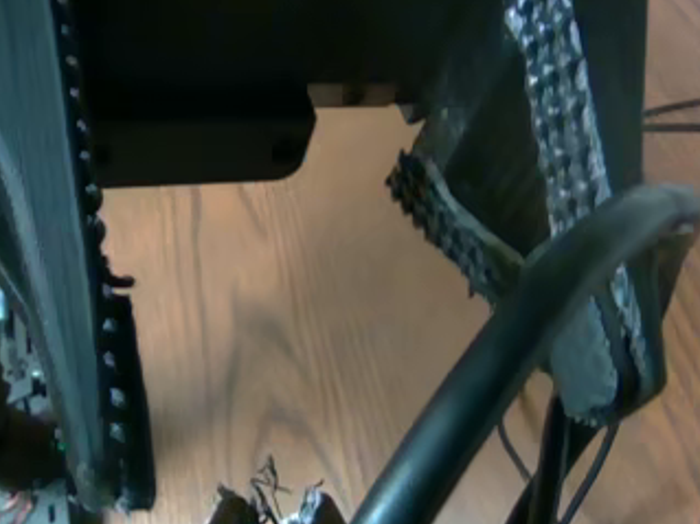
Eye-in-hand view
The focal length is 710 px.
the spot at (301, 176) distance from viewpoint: 64.4 cm
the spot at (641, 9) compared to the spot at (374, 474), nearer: the spot at (641, 9)
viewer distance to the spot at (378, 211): 59.4 cm
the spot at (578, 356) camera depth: 11.3 cm
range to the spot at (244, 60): 13.4 cm
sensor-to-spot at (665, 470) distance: 42.6 cm
